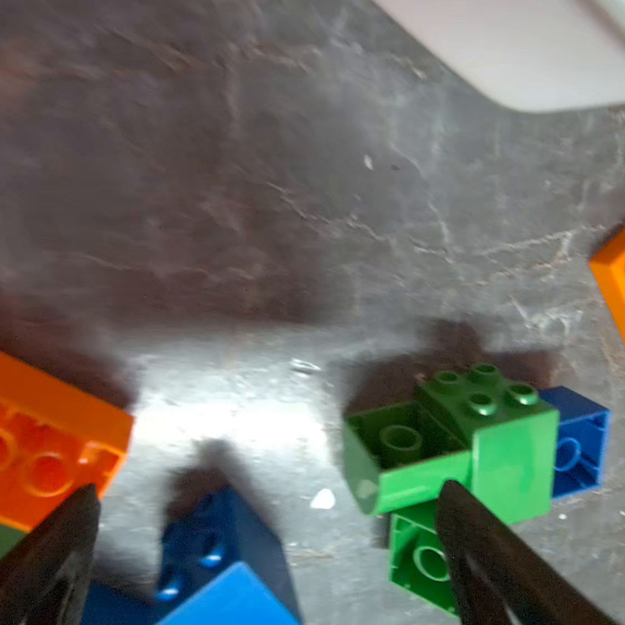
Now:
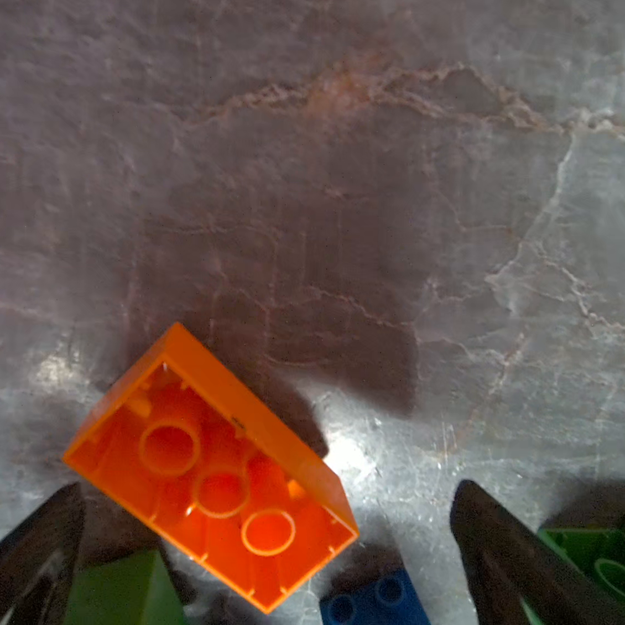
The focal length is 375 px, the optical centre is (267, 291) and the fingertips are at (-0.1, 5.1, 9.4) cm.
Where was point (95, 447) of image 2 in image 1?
out of view
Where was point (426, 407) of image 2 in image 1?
[190, 333]
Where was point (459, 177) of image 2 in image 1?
[140, 125]
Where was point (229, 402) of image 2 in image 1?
out of view
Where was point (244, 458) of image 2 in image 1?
out of view
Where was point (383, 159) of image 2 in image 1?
[64, 125]
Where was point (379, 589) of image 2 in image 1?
[200, 505]
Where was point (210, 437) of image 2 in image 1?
out of view
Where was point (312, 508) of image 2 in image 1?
[79, 444]
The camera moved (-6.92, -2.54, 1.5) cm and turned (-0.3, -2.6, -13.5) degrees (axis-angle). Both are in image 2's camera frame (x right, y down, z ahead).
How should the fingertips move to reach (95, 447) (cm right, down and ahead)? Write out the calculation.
Same point in image 1: out of view, so can't triangulate
Depth by eye ≈ 8.4 cm
Right of the camera ≈ -3.9 cm
Down from the camera ≈ 3.3 cm
From the fingertips = (right, down, depth) − fingertips = (-3.9, 3.3, 8.4) − (-0.1, 5.1, 9.4) = (-3.8, -1.8, -1.0) cm
Is that point where the fingertips would close? no
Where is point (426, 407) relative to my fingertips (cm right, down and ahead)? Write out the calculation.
Same point in image 1: (190, 333)
Lens distortion: small
With the camera's turn undone = (190, 333) rotated by (0.3, 2.6, 13.5) degrees = (200, 314)
Disparity in x = 200 − 426 = -226 px
Pixels from centre = 200 − 267 = -67 px
Depth = (focal length × move right − pixels from centre × move ahead) / disparity = (375 × (-6.92) − (-67) × 1.5) / (-226) = (-2595 − (-100.5)) / (-226) = -2494.5 / (-226) = 11.0 cm
Right of the camera ≈ 4.7 cm
Down from the camera ≈ 3.2 cm
From the fingertips = (right, down, depth) − fingertips = (4.7, 3.2, 11.0) − (-0.1, 5.1, 9.4) = (4.8, -1.9, 1.6) cm
Is that point where the fingertips would close? no
